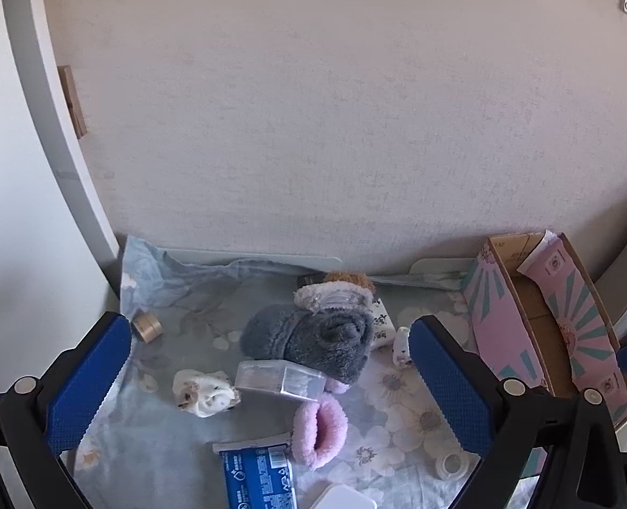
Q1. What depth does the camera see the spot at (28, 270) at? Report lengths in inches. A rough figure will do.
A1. about 9 in

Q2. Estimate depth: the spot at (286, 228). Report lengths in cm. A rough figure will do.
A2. about 40 cm

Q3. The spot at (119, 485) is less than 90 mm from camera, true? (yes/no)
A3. no

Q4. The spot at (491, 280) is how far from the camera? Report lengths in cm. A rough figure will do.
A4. about 41 cm

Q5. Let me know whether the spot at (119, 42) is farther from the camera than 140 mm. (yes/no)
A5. yes

